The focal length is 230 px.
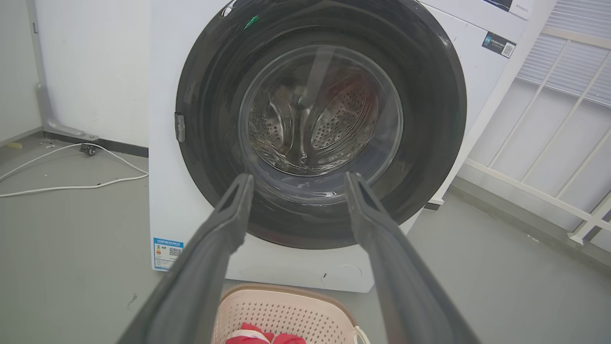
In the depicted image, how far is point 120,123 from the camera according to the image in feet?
3.229

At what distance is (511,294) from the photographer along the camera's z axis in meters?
0.891

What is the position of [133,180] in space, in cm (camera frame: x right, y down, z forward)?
(-67.0, 5.9, 91.0)

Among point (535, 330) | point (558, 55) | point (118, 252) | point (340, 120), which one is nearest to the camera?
point (340, 120)

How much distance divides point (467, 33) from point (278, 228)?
501mm

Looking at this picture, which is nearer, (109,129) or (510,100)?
(109,129)

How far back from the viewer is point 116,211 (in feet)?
2.479

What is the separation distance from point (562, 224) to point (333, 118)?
2075 millimetres

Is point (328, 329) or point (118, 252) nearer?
point (328, 329)

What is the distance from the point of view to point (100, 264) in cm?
59.2

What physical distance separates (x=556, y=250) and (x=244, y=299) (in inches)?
72.08

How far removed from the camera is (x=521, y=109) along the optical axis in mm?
1526

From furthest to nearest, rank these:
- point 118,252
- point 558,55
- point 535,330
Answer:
1. point 558,55
2. point 535,330
3. point 118,252

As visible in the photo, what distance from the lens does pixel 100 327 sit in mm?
475

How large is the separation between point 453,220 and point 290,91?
1296 millimetres

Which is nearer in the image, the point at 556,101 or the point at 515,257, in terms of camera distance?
the point at 515,257

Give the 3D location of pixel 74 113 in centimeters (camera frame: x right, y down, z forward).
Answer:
(-96.3, -22.0, 94.4)

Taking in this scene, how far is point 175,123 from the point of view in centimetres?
38.5

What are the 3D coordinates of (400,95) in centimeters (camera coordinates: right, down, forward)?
(16.6, -11.9, 39.7)

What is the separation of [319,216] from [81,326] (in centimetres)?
55.9

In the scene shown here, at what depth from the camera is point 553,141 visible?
1456 mm

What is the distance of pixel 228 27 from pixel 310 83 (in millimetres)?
168

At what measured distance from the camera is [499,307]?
2.676 feet
